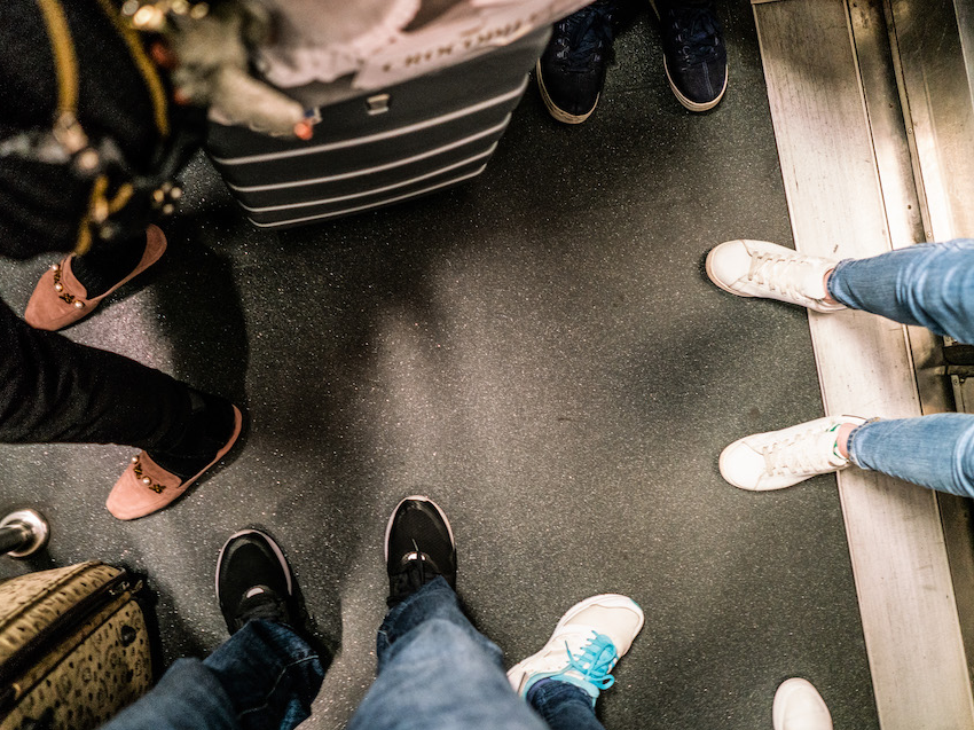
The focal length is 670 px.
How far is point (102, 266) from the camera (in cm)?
111.5
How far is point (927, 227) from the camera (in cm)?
125.9
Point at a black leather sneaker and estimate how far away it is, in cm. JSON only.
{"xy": [418, 548], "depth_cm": 115.6}
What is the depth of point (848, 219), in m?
1.272
